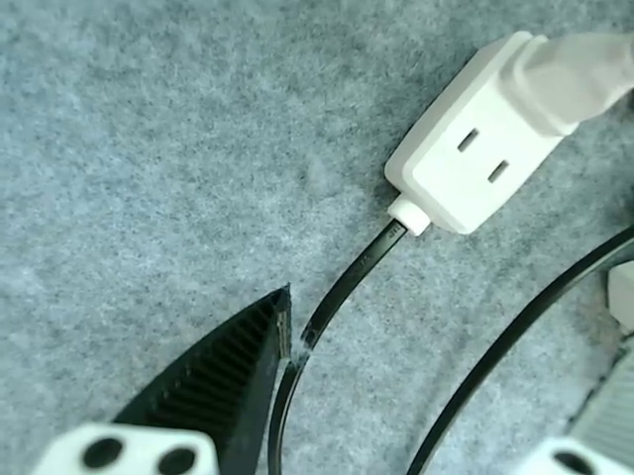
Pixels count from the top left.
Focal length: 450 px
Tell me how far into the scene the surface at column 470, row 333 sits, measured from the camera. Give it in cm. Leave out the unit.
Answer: 15
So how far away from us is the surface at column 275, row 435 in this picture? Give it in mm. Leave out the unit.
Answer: 134
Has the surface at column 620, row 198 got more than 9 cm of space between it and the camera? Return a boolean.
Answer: true
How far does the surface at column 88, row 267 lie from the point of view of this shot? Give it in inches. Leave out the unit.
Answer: 5
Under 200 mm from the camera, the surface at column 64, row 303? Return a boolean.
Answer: true
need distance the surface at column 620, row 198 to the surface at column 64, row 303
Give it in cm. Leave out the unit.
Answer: 17
